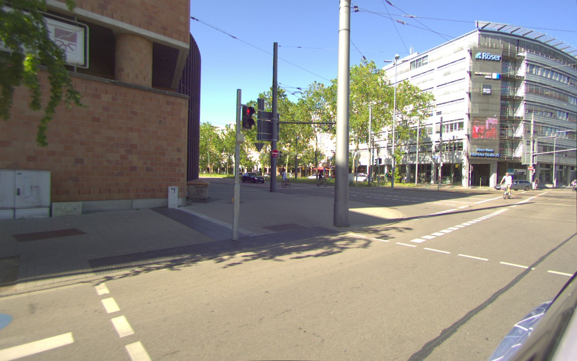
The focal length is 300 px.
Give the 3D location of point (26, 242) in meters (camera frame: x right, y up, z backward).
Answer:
(-5.36, -1.30, -6.19)

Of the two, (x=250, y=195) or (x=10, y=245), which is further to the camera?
(x=250, y=195)

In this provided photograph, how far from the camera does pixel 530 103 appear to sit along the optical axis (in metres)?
49.8

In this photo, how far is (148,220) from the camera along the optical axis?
904cm

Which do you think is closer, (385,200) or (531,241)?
(531,241)

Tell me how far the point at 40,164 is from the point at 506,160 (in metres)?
63.1

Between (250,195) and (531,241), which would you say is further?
(250,195)

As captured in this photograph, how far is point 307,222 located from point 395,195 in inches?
549

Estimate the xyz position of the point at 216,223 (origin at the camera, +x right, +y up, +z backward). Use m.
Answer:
(-2.04, -1.33, -8.99)

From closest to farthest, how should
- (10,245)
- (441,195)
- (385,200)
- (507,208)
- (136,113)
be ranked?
1. (10,245)
2. (136,113)
3. (507,208)
4. (385,200)
5. (441,195)

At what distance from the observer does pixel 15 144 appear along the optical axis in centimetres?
897

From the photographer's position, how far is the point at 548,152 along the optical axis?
170 feet

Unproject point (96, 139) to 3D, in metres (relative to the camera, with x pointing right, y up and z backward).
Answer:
(-6.54, 1.26, -10.36)

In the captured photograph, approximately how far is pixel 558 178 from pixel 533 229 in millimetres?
59687

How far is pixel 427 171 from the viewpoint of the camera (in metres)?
59.1

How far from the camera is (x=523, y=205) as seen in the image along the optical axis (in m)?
15.6

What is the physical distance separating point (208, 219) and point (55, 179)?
5130 millimetres

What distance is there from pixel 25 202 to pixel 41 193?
1.45 ft

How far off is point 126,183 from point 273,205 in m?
5.92

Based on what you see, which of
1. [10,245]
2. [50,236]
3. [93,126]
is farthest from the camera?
[93,126]

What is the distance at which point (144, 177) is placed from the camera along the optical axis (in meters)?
11.4

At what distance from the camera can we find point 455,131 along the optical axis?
5085cm

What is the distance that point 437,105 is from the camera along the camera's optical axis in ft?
147
